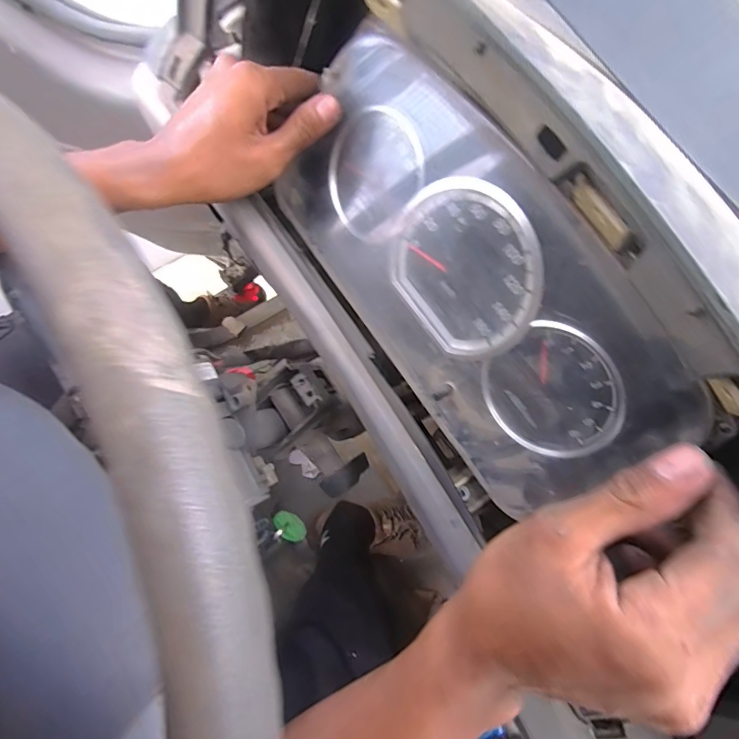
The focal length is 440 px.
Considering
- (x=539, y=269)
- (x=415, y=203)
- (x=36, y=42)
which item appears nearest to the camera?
(x=539, y=269)

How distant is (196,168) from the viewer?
0.302 metres

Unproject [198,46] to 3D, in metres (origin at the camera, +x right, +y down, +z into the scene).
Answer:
(-0.139, -0.262, 0.357)

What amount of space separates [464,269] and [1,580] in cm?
32.6

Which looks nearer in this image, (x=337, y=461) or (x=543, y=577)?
(x=543, y=577)

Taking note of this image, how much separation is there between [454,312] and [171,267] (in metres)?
1.718

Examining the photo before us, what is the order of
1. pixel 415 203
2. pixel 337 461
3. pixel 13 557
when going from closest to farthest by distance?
pixel 13 557 → pixel 415 203 → pixel 337 461

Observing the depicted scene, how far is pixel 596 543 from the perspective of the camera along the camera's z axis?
0.619ft

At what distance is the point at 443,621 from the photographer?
0.228 metres

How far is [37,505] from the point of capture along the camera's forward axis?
0.772 ft

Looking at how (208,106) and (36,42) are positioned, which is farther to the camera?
(36,42)

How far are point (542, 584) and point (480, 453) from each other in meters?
0.136

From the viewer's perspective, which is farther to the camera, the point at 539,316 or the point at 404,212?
the point at 404,212

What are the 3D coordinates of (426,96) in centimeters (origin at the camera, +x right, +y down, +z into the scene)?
(3.8, -18.1, 29.1)

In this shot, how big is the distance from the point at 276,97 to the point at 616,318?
0.875 feet

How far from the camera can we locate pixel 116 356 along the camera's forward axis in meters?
0.109

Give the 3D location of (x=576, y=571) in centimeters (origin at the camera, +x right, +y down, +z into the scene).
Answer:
(8.7, 8.5, 18.5)

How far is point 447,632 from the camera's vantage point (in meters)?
0.224

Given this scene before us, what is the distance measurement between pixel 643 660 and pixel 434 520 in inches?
6.56

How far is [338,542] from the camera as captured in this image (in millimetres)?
675

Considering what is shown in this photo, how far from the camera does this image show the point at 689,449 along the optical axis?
18.0 cm

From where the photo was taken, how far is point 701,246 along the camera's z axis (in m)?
0.181

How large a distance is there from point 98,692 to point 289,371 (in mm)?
259
